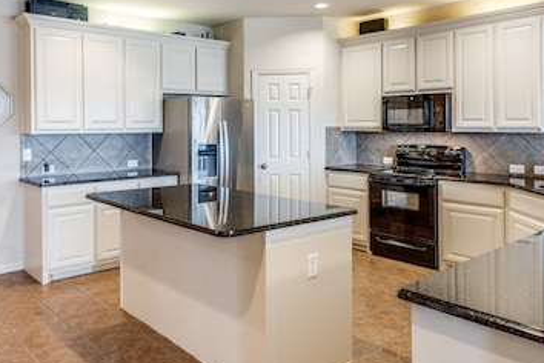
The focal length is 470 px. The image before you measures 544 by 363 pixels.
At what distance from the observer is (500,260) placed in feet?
5.74

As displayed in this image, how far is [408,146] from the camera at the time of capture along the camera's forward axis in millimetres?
5227

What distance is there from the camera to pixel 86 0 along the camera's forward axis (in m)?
4.33

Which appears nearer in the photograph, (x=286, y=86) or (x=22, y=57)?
(x=22, y=57)

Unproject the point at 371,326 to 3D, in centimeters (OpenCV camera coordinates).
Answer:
(65, 95, 332)

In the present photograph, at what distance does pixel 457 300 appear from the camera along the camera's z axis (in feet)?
4.42

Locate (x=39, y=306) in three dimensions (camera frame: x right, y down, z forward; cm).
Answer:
(-176, 93, 355)

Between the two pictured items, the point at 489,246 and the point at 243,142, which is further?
the point at 243,142

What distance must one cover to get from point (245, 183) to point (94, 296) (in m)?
1.99

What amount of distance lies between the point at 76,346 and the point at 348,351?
1636mm

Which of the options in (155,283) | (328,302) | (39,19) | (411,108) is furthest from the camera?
(411,108)

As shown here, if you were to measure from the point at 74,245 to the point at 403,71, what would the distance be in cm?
364

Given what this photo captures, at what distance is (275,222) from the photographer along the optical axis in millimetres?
2302

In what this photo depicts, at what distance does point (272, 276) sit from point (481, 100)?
306 centimetres

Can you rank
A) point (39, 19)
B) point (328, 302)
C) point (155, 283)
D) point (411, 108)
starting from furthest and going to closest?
point (411, 108)
point (39, 19)
point (155, 283)
point (328, 302)

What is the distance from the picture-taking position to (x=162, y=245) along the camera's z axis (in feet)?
9.99

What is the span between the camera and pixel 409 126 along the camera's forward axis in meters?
4.92

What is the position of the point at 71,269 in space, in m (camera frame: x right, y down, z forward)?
(-1.81, 0.79, 4.23)

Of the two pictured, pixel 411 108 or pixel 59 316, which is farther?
pixel 411 108

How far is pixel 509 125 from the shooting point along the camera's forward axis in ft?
14.0

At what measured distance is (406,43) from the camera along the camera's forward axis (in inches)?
192

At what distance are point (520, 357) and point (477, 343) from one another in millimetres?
99

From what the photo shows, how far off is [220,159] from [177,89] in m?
0.94
